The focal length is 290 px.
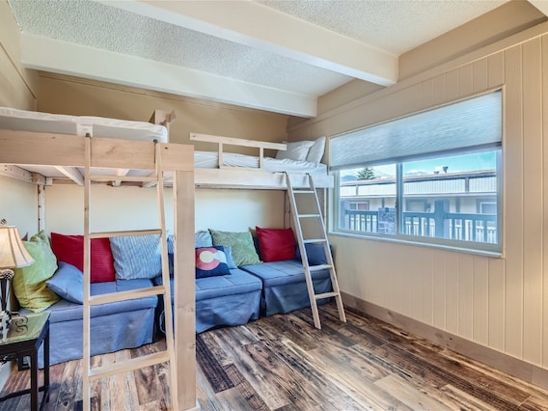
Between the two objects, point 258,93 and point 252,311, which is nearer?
point 252,311

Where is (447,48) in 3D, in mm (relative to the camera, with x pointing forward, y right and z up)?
(2553, 1494, 1353)

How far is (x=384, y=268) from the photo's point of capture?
123 inches

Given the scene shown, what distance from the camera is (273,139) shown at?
4563 millimetres

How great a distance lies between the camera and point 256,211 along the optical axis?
171 inches

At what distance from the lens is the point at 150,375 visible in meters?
2.14

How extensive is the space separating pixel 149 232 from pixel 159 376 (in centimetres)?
118

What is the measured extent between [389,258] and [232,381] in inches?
75.7

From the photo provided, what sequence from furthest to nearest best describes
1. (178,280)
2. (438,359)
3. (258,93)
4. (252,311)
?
(258,93) → (252,311) → (438,359) → (178,280)

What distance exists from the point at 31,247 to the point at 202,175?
1445 millimetres

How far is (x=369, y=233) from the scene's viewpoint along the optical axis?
340 cm

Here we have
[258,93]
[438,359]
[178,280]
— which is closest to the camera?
[178,280]

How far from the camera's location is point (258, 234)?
4.16 metres

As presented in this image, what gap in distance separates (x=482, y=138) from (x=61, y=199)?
4.07m

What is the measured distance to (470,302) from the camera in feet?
7.90

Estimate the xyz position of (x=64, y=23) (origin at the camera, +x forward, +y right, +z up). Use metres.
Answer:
(2.38, -1.72, 1.49)

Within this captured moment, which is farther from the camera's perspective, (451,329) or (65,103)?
(65,103)

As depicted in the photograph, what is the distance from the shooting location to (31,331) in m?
1.66

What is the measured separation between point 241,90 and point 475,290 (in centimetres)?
310

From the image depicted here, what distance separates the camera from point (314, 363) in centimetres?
232

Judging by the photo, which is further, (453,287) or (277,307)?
(277,307)

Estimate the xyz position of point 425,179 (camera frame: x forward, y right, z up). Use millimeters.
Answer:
(2824, 1451, 245)

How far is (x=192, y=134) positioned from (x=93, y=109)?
138cm
